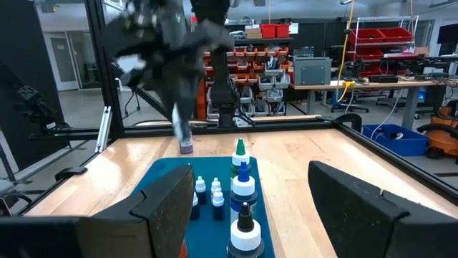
how much distance between gripper fingers and the tray @ <207, 236>
I need it in centimetres. Format: JSON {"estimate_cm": 26.7}
